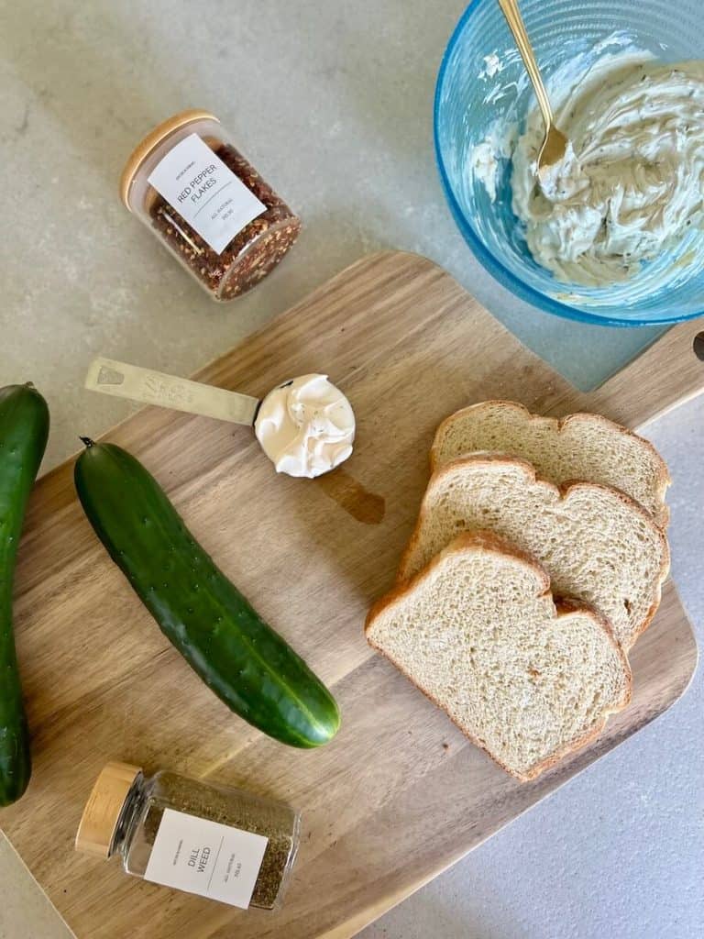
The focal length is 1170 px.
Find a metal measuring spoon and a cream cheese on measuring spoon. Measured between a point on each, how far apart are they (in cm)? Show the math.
Metal measuring spoon: pixel (273, 418), depth ≈ 59.8 cm
Cream cheese on measuring spoon: pixel (306, 426), depth ≈ 59.4 cm
Gap in the image plane ≈ 1.7 cm
Depth gap = 59.8 − 59.4 = 0.4 cm
Total distance = √(gap in the image plane² + depth gap²) = √(1.7² + 0.4²) = 1.7 cm
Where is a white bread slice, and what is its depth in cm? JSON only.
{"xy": [552, 534], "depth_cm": 59.0}
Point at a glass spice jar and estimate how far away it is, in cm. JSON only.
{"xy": [191, 834], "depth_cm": 57.2}
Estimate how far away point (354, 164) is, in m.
0.66
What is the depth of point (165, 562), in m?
0.58
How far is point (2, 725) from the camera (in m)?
0.58
